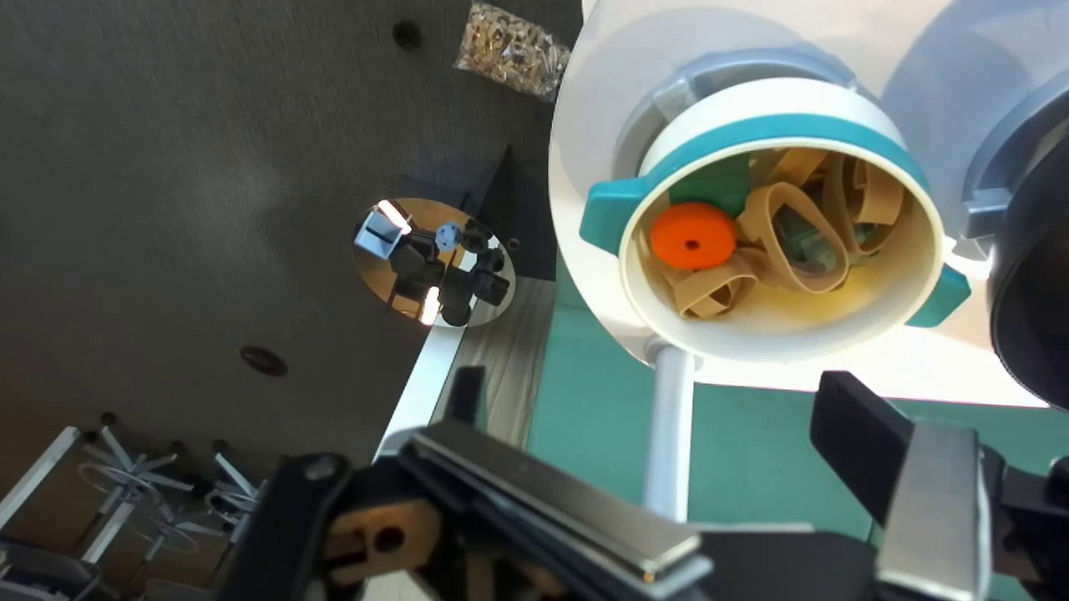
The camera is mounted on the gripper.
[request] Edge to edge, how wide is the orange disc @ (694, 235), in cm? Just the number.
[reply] 3.7
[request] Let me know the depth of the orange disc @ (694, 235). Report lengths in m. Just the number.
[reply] 0.265
